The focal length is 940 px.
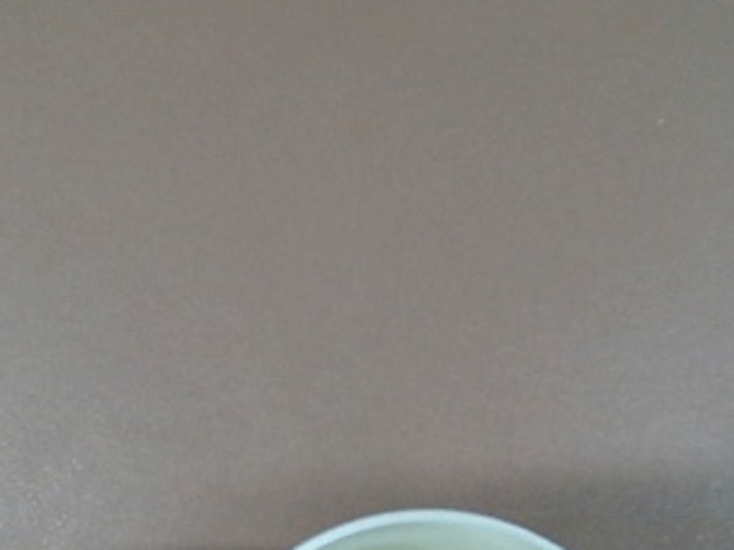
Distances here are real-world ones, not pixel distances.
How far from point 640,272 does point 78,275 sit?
0.142 m

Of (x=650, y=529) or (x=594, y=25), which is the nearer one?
(x=650, y=529)

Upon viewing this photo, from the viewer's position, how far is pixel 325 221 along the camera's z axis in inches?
9.47

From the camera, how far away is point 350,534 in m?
0.161

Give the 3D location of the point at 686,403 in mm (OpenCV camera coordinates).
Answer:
(80, 33, 238)

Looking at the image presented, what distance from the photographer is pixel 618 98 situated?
10.10 inches

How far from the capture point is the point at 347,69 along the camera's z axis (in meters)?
0.251

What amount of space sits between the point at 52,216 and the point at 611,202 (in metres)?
0.142

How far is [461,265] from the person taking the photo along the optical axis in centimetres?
24.1

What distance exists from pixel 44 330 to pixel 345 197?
82mm

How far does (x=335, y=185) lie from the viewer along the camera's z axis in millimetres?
243

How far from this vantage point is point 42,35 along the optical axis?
0.246m

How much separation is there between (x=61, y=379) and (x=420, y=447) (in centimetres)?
8.9

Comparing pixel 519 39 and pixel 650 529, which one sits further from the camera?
pixel 519 39

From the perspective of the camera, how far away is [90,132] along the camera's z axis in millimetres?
240

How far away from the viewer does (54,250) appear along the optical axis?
232mm

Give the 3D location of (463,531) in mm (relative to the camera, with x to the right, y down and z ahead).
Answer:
(17, 45, 162)

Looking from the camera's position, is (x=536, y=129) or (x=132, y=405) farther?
(x=536, y=129)

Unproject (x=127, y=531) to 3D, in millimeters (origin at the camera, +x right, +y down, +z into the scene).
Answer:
(-57, 61, 217)

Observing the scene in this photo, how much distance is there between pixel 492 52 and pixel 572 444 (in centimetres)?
10.4

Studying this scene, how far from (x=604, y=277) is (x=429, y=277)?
0.146ft
